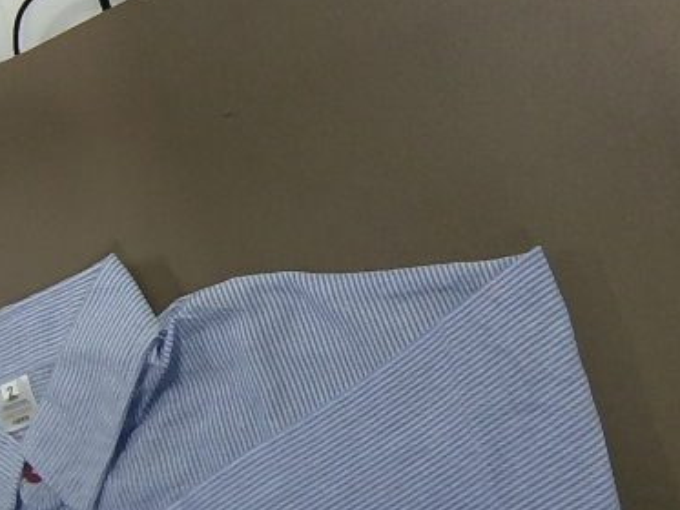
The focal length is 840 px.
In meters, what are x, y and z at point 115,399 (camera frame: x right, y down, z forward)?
(-0.105, 0.068, 0.396)

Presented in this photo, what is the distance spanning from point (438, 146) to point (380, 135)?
0.091 ft

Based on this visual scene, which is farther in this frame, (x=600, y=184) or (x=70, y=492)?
(x=70, y=492)

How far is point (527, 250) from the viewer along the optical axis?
1.165ft

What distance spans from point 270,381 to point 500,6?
195 mm

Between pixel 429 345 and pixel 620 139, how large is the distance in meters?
0.117

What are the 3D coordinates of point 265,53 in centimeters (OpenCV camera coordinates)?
(-3.6, -9.6, 40.3)

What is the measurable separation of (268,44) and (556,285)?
6.94 inches

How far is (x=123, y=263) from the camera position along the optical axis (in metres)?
0.417

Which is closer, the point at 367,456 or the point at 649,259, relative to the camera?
the point at 649,259

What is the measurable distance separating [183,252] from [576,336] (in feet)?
0.613

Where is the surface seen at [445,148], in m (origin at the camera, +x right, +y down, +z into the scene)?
(0.047, -0.047, 0.370)

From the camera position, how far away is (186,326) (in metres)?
0.391

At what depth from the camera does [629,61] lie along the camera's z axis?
34.8 centimetres

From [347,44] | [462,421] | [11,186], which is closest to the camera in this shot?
[462,421]

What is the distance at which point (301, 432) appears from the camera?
37.4 cm

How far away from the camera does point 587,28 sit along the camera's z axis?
35.5 centimetres

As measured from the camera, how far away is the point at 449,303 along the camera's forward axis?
1.193 feet

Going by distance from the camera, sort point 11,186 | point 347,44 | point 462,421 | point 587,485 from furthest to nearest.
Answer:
point 11,186, point 347,44, point 462,421, point 587,485

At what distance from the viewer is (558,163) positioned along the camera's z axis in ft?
1.160

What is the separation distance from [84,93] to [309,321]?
17.0 centimetres

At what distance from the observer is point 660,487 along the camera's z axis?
1.076ft

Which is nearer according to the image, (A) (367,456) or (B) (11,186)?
(A) (367,456)
